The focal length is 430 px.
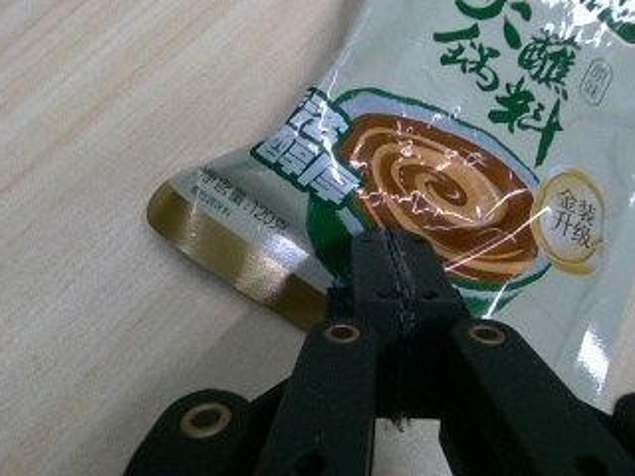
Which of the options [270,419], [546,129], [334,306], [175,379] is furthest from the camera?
[546,129]

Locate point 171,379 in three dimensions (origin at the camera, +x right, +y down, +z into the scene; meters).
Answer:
(-0.035, 0.034, 0.106)

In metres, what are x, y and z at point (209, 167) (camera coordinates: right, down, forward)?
(-0.028, -0.018, 0.115)

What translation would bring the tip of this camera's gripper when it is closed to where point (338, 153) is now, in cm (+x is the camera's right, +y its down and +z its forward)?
(-1.2, -3.0, 0.2)

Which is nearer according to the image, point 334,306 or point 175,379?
point 334,306

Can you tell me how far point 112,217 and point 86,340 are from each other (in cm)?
3.1

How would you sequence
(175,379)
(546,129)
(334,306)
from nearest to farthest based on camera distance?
(334,306) → (175,379) → (546,129)

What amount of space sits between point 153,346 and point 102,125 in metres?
0.06

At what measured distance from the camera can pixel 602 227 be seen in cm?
12.6

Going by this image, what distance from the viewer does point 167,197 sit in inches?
4.44

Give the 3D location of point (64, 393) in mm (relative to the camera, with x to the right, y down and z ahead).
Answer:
(-58, 36, 103)

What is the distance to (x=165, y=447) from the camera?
2.04 inches

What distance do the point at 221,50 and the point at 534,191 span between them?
0.333ft

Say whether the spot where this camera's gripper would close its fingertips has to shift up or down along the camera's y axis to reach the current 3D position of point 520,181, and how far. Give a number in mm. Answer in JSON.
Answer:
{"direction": "up", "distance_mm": 24}

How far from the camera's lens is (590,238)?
0.407ft

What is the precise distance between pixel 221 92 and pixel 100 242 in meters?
0.05

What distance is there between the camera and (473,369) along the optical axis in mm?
59

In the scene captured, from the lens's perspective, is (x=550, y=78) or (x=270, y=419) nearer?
(x=270, y=419)

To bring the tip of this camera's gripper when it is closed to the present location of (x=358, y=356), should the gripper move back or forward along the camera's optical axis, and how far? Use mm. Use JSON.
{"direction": "back", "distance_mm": 49}

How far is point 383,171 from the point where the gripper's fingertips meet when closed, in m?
0.03

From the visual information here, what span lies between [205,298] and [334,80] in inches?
2.68

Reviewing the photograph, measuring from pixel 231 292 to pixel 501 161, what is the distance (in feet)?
0.27

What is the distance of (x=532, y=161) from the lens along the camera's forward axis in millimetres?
123

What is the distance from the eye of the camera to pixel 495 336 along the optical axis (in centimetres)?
6.8

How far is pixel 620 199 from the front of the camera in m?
0.13

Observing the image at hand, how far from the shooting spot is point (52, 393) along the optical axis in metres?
0.10

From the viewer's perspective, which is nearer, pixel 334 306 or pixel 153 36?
pixel 334 306
